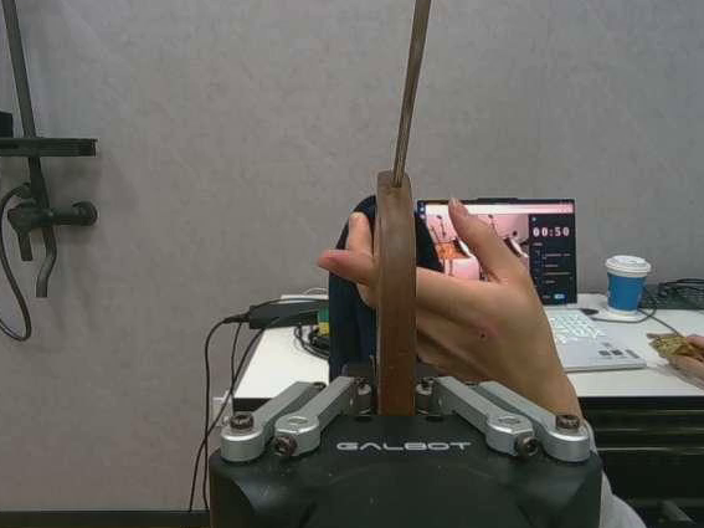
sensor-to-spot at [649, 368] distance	32.7 inches
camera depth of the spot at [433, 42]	42.8 inches
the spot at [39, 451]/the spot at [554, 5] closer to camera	The spot at [554, 5]
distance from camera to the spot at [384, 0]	43.1 inches
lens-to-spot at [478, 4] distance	43.0 inches
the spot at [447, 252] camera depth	40.0 inches
